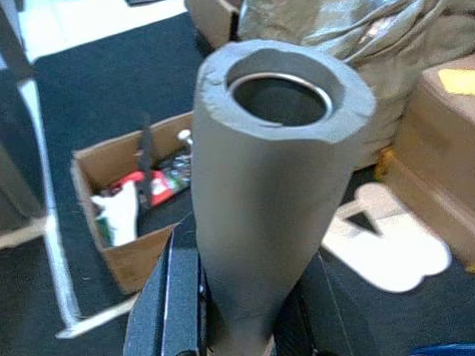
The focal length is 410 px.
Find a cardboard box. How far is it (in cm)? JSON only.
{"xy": [472, 130], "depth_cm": 71.4}
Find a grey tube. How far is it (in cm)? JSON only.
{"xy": [290, 107], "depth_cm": 7.2}
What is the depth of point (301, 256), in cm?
6.7
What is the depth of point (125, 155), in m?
0.993
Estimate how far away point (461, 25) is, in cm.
83.9
